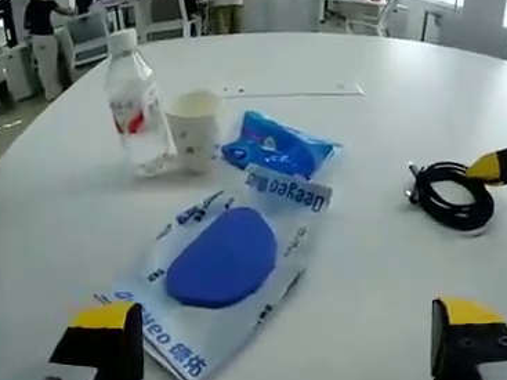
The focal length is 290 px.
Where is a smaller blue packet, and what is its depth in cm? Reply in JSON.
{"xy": [270, 144], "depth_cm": 36.5}
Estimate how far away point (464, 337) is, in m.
0.071
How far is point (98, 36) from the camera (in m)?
2.134
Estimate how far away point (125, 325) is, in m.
0.079
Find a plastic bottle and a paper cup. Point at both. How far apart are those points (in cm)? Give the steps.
Plastic bottle: pixel (137, 116), depth ≈ 28.1 cm
Paper cup: pixel (192, 111), depth ≈ 30.8 cm
Difference in the image plane ≈ 5.7 cm
Depth difference = 30.8 − 28.1 = 2.7 cm
Distance = √(difference in the image plane² + depth difference²) = √(5.7² + 2.7²) = 6.3 cm
